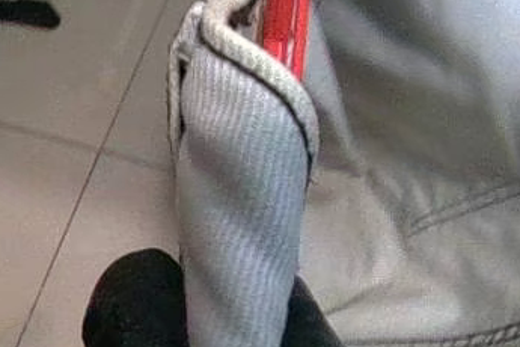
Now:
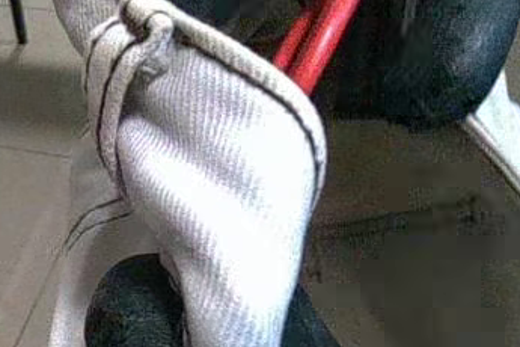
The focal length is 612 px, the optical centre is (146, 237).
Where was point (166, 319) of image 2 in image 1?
on the gripper
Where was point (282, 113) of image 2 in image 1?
moved
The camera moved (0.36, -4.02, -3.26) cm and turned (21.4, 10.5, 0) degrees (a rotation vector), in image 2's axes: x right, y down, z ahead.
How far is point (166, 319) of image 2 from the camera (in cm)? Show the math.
Same point in image 1: it moves with the camera, so can't triangulate
Estimated depth ≈ 6.5 cm
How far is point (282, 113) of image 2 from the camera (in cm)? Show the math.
Same point in image 1: it moved, so can't triangulate
Estimated depth ≈ 6.3 cm
